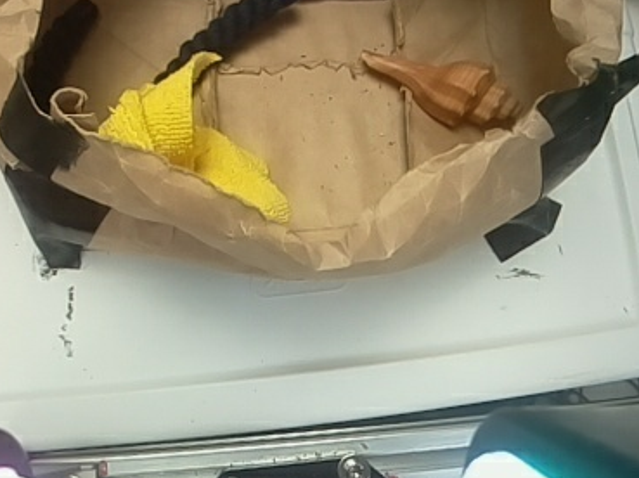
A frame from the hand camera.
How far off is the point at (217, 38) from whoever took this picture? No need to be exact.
11 inches
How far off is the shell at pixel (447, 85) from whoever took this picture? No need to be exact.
12 inches
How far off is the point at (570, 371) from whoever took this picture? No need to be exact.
12 inches
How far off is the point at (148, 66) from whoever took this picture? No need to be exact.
12 inches
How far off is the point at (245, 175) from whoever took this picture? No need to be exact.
10 inches
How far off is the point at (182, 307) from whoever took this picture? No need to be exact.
11 inches
